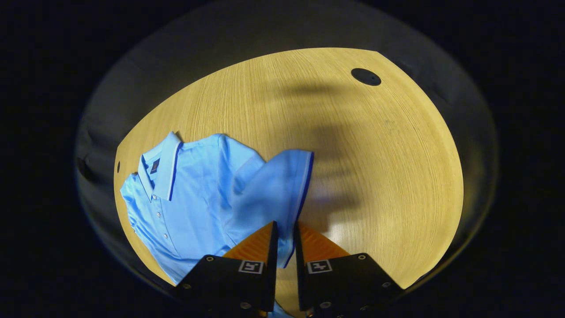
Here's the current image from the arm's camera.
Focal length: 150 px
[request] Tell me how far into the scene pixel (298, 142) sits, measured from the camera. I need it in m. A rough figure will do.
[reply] 0.15 meters
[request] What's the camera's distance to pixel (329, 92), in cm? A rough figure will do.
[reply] 16 centimeters
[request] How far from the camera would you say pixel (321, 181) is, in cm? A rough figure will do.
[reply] 13 centimeters
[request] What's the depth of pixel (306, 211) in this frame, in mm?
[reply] 129 millimeters
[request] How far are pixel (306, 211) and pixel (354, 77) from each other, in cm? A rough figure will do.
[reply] 22 centimeters
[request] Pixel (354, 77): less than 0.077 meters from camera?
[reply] no
